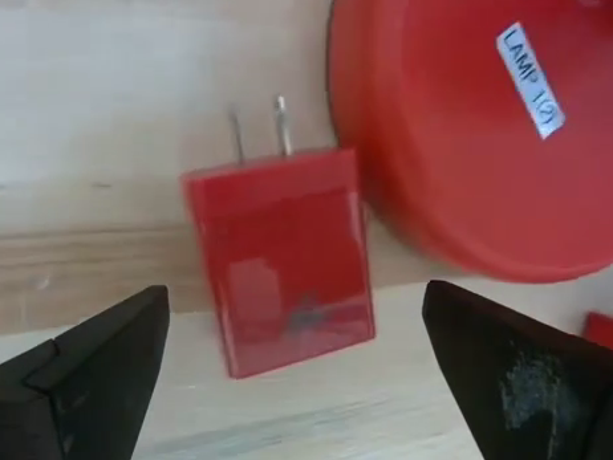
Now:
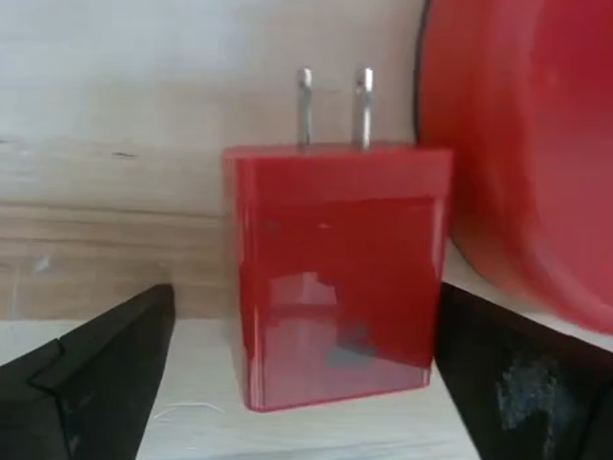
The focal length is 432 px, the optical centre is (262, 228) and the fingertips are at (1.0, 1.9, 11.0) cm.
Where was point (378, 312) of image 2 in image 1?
[322, 284]
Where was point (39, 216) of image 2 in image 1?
[36, 244]
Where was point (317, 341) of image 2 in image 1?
[276, 312]
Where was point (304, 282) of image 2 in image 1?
[257, 269]
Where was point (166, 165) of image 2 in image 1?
[137, 190]
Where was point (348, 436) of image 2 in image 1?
[320, 400]
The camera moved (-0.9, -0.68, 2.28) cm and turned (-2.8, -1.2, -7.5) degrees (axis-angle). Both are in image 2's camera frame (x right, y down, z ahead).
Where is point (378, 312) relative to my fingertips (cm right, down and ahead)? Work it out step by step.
Same point in image 1: (322, 284)
Lens distortion: small
Corrected for the turn = (322, 284) rotated by (2.8, 1.2, 7.5) degrees = (324, 271)
Disparity in x = 324 − 378 = -54 px
Pixels from centre = 324 − 262 = 62 px
Depth = (focal length × move right − pixels from centre × move ahead) ÷ disparity = (432 × (-0.9) − 62 × 2.28) ÷ (-54) = (-388.8 − 141.36) ÷ (-54) = -530.16 ÷ (-54) = 9.8 cm
Right of the camera = (x − centre x) × depth ÷ focal length = (378 − 262) × 9.8 ÷ 432 = 2.6 cm
Down from the camera = (y − centre y) × depth ÷ focal length = (312 − 228) × 9.8 ÷ 432 = 1.9 cm
From the fingertips = (right, down, depth) − fingertips = (2.6, 1.9, 9.8) − (1.0, 1.9, 11.0) = (1.6, 0.0, -1.2) cm
Would the fingertips close on that exact spot? yes
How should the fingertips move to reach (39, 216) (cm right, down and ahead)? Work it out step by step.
Same point in image 1: (36, 244)
Lens distortion: small
Corrected for the turn = (36, 244) rotated by (2.8, 1.2, 7.5) degrees = (48, 194)
Disparity in y = 194 − 216 = -22 px
Pixels from centre = 194 − 228 = -34 px
Depth = (focal length × move down − pixels from centre × move ahead) ÷ disparity = (432 × (-0.68) − (-34) × 2.28) ÷ (-22) = (-293.76 − (-77.52)) ÷ (-22) = -216.24 ÷ (-22) = 9.8 cm
Right of the camera = (x − centre x) × depth ÷ focal length = (39 − 262) × 9.8 ÷ 432 = -5.1 cm
Down from the camera = (y − centre y) × depth ÷ focal length = (216 − 228) × 9.8 ÷ 432 = -0.3 cm
From the fingertips = (right, down, depth) − fingertips = (-5.1, -0.3, 9.8) − (1.0, 1.9, 11.0) = (-6.1, -2.2, -1.2) cm
Would the fingertips close on that exact spot? no
